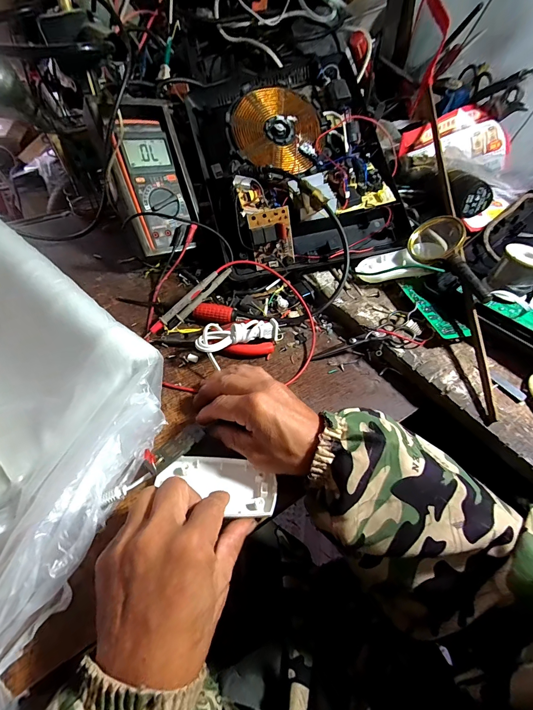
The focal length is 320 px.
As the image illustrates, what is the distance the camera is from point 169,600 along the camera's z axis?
0.19m

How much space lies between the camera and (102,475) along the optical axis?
28.6 centimetres

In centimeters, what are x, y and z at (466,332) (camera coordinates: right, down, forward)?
(24.1, -2.7, 38.7)

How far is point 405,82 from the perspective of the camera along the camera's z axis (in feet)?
1.99

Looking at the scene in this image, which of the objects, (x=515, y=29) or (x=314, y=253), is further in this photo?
(x=515, y=29)

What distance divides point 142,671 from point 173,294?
0.40m

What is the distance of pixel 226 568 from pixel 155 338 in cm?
26.7

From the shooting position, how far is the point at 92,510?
10.40 inches

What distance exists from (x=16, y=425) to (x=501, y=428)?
46.8 centimetres

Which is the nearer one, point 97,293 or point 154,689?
point 154,689

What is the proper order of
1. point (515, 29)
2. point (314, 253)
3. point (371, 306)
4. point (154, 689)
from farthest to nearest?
point (515, 29)
point (314, 253)
point (371, 306)
point (154, 689)

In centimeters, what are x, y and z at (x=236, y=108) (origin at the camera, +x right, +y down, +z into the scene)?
(-4.5, -36.7, 47.7)

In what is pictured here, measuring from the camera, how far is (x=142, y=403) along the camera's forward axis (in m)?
0.30

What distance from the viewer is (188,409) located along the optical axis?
353mm

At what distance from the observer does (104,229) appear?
547 millimetres

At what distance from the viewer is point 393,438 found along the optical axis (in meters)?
0.28

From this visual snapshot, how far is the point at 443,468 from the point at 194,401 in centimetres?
25.0

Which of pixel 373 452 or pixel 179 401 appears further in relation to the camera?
pixel 179 401

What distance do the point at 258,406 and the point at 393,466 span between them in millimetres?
124

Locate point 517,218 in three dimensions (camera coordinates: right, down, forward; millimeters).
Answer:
(379, -206, 483)

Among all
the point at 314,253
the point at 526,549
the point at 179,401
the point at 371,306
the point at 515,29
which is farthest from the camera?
the point at 515,29

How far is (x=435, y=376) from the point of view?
370mm

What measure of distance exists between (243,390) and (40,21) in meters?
0.52
